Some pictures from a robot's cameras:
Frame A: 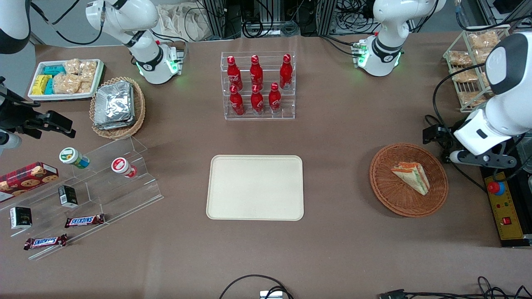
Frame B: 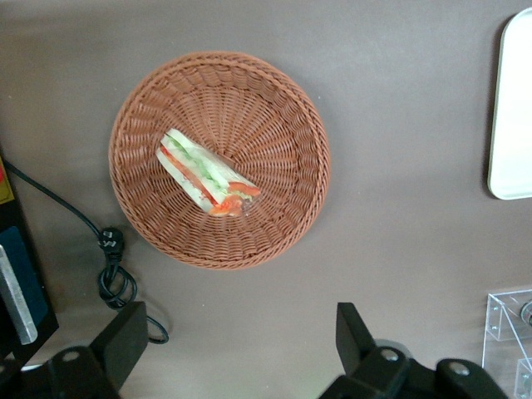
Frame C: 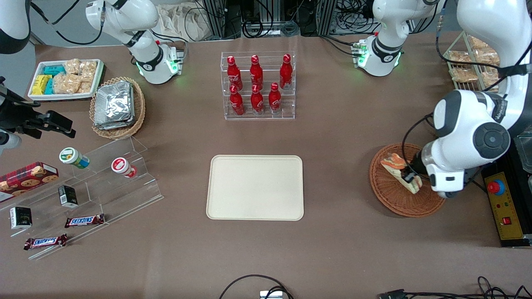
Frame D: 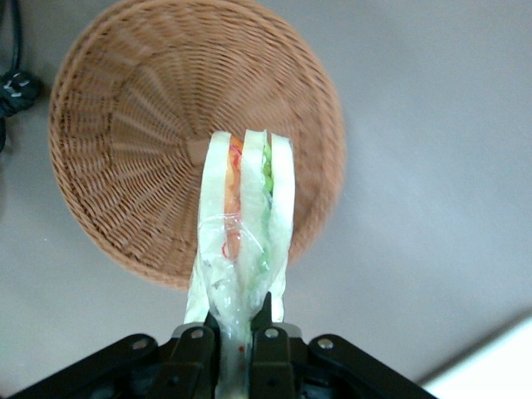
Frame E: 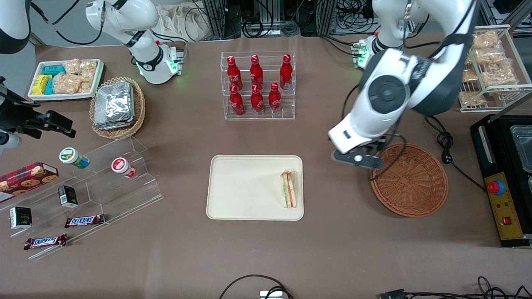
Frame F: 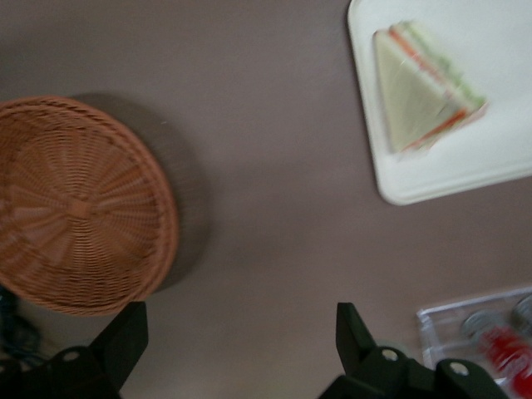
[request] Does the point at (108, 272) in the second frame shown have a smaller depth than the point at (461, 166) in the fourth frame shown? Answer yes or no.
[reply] no
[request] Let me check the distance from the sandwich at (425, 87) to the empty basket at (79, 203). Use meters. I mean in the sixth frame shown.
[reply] 0.449 meters
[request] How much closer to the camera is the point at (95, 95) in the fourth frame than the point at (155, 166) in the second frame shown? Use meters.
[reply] 0.137 meters
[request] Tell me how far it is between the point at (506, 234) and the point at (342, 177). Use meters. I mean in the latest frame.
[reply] 0.241 meters
